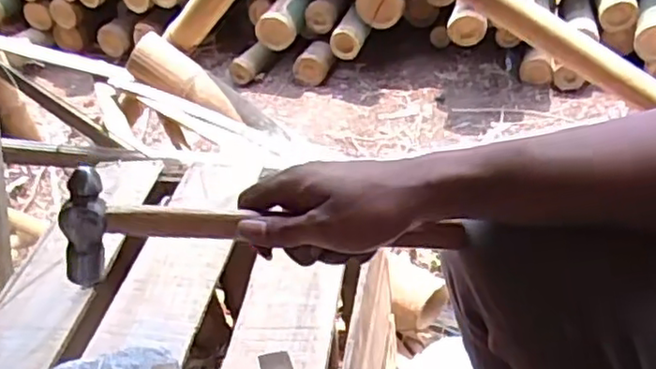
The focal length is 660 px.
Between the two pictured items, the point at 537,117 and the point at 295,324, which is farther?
the point at 537,117

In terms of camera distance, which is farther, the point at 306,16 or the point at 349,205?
the point at 306,16

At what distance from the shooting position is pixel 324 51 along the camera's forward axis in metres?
1.60

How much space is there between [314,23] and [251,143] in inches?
26.81

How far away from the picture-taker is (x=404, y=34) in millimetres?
1638

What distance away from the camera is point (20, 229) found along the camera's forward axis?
40.75 inches

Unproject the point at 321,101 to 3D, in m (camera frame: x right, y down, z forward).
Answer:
(-0.014, -0.195, 1.560)

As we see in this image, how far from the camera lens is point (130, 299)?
0.63 meters

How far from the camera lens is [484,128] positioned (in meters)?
1.44

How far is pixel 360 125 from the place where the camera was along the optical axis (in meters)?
1.49

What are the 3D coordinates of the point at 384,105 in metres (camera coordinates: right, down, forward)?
(0.132, -0.184, 1.542)

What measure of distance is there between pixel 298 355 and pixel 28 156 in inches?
18.46

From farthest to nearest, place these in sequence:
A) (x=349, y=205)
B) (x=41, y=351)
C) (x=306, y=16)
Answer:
(x=306, y=16), (x=41, y=351), (x=349, y=205)

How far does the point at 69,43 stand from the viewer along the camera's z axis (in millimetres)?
1775

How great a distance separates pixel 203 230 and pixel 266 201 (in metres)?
0.04

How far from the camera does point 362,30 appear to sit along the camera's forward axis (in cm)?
157.2

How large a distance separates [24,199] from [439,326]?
32.75 inches

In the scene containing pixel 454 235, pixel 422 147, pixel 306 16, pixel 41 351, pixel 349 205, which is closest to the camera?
pixel 349 205

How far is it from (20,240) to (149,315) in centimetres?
57.2

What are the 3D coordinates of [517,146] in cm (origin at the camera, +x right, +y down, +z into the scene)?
(12.1, -2.4, 42.2)

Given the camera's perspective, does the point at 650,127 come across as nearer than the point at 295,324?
Yes

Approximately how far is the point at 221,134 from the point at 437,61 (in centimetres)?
79.7

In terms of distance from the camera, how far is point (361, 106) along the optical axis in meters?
1.54
